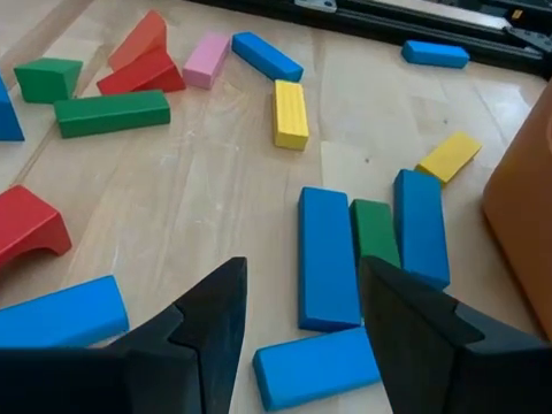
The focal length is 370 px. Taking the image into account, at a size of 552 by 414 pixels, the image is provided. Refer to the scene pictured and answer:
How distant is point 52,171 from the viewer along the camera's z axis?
8.85 inches

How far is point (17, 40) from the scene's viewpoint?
30.7 cm

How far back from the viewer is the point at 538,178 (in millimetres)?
219

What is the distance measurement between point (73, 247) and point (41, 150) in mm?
82

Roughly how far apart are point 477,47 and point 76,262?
0.488 metres

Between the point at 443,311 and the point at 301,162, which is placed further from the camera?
the point at 301,162

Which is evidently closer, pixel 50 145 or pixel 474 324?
pixel 474 324

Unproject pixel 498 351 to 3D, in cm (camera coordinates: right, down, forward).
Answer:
(3.4, 2.2, 5.7)

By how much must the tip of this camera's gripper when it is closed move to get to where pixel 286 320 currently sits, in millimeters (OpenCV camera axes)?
(-2, 40, 84)

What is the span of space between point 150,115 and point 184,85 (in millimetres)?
57

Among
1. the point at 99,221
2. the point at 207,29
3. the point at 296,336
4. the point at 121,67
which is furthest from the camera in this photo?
the point at 207,29

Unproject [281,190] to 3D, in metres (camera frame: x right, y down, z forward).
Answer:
(0.003, -0.011, 0.254)

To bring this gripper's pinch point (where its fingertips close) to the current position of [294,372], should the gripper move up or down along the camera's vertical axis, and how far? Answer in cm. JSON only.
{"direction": "down", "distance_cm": 5.4}

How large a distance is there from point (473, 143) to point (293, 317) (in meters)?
0.229

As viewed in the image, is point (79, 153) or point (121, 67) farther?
point (121, 67)

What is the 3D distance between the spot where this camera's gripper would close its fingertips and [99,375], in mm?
78

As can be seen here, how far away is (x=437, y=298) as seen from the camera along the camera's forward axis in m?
0.078

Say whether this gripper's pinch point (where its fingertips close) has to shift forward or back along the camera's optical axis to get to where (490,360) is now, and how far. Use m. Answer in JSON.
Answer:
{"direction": "back", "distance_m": 0.056}

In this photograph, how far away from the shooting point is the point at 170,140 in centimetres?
26.4

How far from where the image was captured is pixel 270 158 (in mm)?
273

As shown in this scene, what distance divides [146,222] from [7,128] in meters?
0.110

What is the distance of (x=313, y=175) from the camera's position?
270 millimetres

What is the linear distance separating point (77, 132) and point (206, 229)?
0.114 metres

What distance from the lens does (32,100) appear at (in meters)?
0.259

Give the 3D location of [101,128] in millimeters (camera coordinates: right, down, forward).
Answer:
(-119, -54, 252)

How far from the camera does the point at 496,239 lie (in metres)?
0.265

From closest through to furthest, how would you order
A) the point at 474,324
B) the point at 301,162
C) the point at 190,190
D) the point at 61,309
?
the point at 474,324 → the point at 61,309 → the point at 190,190 → the point at 301,162
